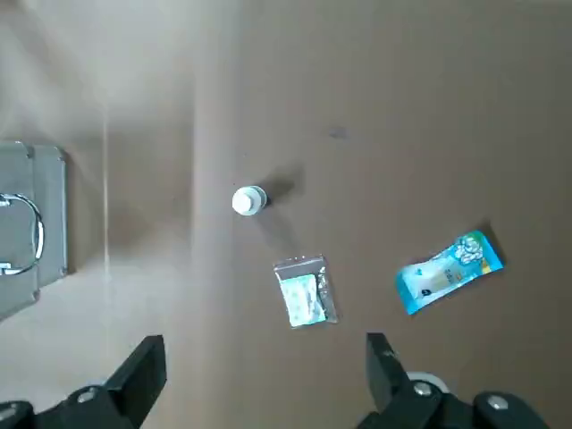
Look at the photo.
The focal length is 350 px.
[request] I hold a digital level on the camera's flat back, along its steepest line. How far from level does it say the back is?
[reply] Approx. 9 degrees
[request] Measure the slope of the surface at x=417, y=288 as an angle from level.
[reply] Approx. 9 degrees
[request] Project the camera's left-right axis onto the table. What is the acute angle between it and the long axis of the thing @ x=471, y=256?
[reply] Approx. 33 degrees
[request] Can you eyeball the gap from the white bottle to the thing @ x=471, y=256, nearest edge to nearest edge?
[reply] Approx. 26 cm
